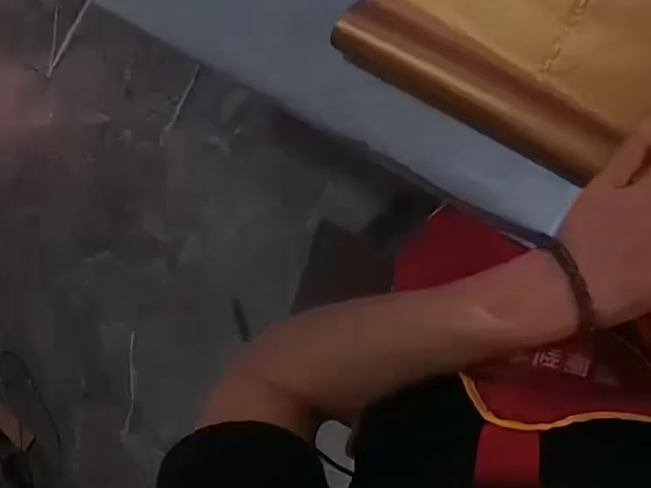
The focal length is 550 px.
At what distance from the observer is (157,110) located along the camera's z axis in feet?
3.55

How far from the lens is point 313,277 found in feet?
2.21

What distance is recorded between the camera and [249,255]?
42.84 inches

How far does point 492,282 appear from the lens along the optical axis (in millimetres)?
287

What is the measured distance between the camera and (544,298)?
0.28 m

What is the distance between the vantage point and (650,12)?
27.7cm
